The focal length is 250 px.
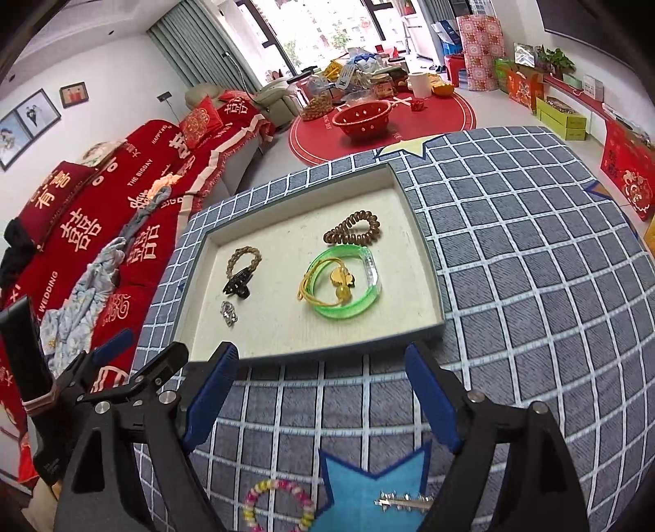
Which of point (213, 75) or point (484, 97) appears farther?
point (213, 75)

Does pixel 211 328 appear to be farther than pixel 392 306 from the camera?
Yes

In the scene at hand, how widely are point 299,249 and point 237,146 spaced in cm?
157.3

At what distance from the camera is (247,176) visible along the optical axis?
1.90 metres

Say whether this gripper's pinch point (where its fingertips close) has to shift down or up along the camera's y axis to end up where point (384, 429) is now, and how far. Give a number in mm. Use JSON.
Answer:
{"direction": "down", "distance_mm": 75}

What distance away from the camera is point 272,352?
9.23 inches

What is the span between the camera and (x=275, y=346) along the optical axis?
0.24 m

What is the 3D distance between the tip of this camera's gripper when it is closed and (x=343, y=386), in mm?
82

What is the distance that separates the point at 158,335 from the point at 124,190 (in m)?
1.53

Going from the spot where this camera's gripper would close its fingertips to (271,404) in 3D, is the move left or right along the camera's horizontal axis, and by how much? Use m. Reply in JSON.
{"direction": "left", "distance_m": 0.046}

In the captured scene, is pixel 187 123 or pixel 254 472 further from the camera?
pixel 187 123

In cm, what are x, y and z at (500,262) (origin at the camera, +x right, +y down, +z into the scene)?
(16.5, -1.6, 18.7)

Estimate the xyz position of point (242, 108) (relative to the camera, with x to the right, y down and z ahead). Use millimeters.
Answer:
(-643, -1407, 1645)

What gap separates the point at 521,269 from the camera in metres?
0.17

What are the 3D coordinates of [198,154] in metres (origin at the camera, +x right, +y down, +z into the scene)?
(-0.804, -0.828, 1.371)

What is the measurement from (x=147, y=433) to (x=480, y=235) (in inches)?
10.98

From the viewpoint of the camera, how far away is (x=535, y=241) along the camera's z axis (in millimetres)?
178

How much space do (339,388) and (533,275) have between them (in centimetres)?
19.9

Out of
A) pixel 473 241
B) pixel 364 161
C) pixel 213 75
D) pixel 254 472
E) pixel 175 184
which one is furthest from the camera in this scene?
pixel 213 75

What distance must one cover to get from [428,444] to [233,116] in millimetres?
2204

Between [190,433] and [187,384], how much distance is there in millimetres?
23

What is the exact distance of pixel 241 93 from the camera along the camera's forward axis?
2.04m

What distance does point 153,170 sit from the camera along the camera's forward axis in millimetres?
1418

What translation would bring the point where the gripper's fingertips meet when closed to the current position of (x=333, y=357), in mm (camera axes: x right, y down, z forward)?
(9, 27, 71)

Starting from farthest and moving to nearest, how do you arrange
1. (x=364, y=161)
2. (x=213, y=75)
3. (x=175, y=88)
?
(x=213, y=75) → (x=175, y=88) → (x=364, y=161)

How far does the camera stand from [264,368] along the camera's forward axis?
0.759 feet

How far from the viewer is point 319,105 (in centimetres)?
86.9
